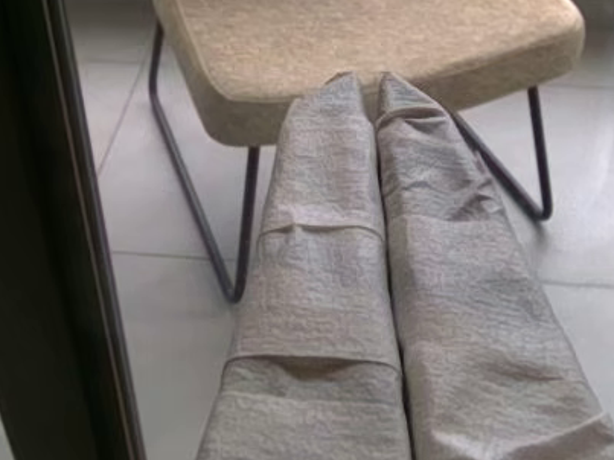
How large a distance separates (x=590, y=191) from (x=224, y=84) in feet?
2.378

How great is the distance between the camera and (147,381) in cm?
145.0

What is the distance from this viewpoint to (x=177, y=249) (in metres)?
1.635

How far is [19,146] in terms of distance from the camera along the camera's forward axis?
594 millimetres

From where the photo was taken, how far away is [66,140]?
607 mm

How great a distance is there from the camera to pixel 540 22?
4.720 ft

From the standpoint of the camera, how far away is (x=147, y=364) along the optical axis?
4.812 ft

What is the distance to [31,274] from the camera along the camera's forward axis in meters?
0.672

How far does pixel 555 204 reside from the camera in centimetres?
170.4

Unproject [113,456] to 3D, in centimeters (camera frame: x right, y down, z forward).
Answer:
(-15.3, 18.0, 80.3)

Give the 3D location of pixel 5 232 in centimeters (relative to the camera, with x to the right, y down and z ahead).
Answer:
(-19.7, 0.2, 65.3)

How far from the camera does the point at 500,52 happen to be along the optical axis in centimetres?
140.2

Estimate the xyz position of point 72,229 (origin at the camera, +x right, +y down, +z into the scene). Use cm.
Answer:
(-15.1, 0.0, 64.6)
